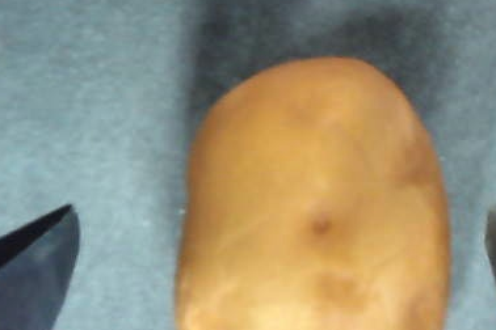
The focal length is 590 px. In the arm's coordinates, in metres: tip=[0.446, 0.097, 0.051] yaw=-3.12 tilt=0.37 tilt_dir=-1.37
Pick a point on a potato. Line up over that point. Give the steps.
Potato: pixel (312, 241)
Spot straight below the gripper: (289, 220)
Gap right in the picture ≈ 0.006 m
Gap up in the picture ≈ 0.003 m
Picture right, in the arm's axes = (cos(yaw), sin(yaw)) = (cos(-3.12), sin(-3.12)) = (-1.000, -0.022)
Picture up, in the arm's axes = (-sin(yaw), cos(yaw)) = (0.022, -1.000)
Move = gap right × picture right + gap up × picture up = 0.006 × (-1.000, -0.022) + 0.003 × (0.022, -1.000) = (-0.006, -0.003) m
Goal = tip + move = (0.446, 0.097) + (-0.006, -0.003) = (0.440, 0.094) m
Length of the move = √((-0.006)² + (-0.003)²) = 0.007 m
Lined up already (within 0.02 m)? 0.007 < 0.02, so yes
